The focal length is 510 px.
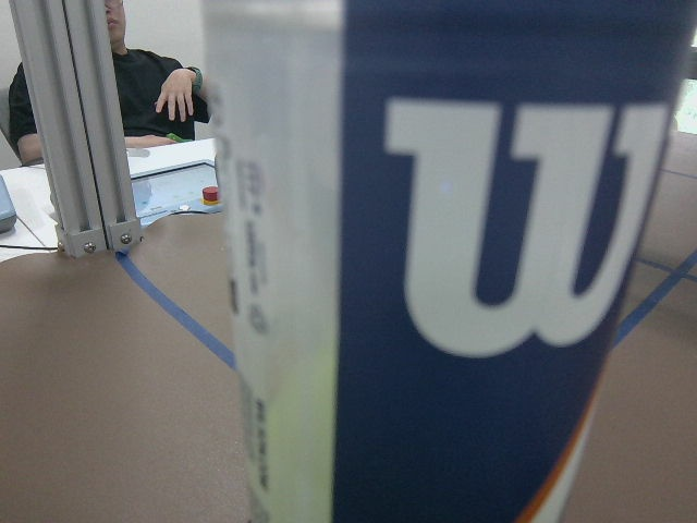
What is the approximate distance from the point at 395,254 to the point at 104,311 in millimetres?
345

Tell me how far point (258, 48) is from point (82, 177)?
0.362 m

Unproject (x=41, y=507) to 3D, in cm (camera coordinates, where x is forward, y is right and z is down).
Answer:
(24.0, -14.7, 11.7)

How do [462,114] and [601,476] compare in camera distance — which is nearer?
[462,114]

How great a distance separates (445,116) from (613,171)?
40 millimetres

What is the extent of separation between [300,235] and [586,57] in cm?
6.9

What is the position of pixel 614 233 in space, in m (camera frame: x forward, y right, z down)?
(0.119, 0.063, -0.007)

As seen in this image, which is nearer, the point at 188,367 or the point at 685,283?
the point at 188,367

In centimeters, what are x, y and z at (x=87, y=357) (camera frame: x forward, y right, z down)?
(34.0, -17.5, 6.3)

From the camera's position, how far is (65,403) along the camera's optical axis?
30.1 centimetres

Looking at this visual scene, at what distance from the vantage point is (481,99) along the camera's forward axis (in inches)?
3.99

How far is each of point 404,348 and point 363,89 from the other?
0.057m

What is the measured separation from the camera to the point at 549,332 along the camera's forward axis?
12.0cm

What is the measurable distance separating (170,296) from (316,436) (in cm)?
31.7

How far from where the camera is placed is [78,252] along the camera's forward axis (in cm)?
45.3

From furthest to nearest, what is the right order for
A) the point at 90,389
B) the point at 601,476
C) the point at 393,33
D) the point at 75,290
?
the point at 75,290 → the point at 90,389 → the point at 601,476 → the point at 393,33

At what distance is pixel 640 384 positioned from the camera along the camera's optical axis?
0.340 m

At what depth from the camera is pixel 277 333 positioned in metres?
0.126

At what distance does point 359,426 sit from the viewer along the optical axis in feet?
0.398

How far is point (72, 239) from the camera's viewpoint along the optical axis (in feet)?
1.461

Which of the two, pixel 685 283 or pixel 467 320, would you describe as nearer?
pixel 467 320

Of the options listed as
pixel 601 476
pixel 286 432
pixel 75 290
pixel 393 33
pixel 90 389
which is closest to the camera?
pixel 393 33

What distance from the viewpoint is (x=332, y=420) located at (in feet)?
0.402
